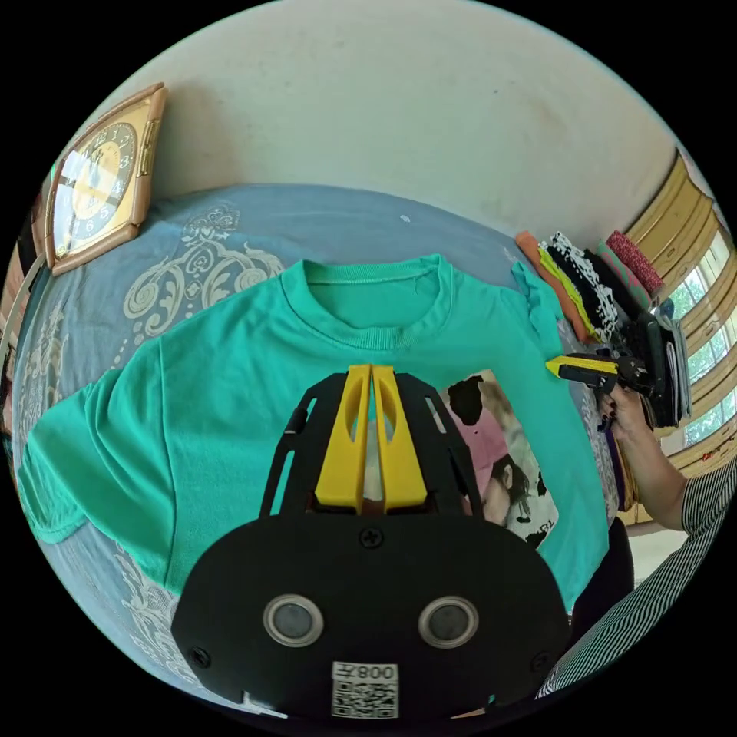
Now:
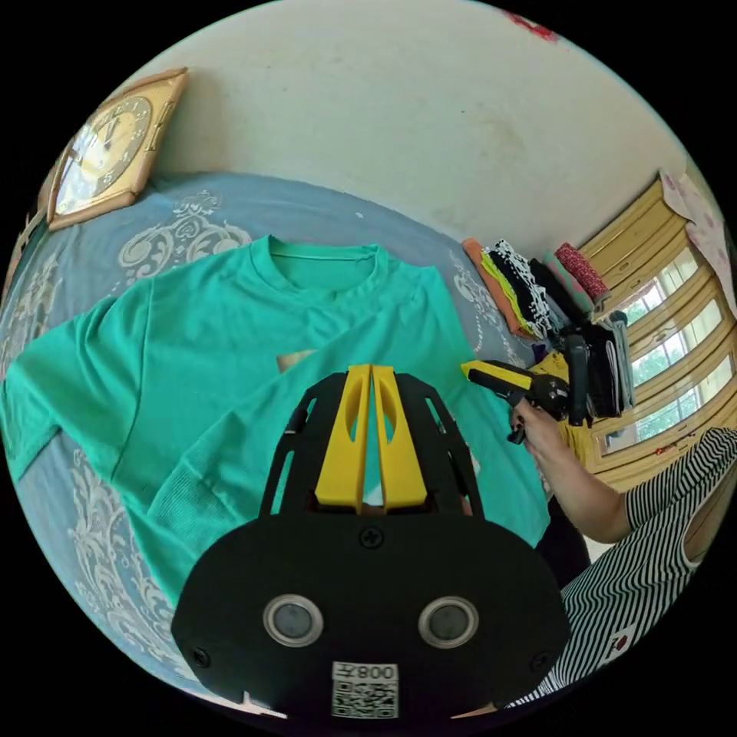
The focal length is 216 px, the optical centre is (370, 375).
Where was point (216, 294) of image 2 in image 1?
[245, 349]
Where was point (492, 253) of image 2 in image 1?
[550, 249]
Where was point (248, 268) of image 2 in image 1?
[282, 308]
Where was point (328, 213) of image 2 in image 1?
[370, 220]
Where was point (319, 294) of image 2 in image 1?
[382, 334]
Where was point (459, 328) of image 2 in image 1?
[536, 350]
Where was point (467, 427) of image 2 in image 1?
[549, 475]
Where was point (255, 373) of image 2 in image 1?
hidden
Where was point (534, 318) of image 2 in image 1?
[602, 324]
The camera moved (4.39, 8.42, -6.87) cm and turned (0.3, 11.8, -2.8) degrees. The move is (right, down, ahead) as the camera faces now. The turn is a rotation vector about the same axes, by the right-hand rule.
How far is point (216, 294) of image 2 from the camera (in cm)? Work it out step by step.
In image 1: (245, 349)
Lens distortion: too large to triangulate
Depth by eye ≈ 25.8 cm
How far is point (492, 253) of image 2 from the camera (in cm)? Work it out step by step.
In image 1: (550, 249)
Lens distortion: too large to triangulate
Depth by eye ≈ 74.6 cm
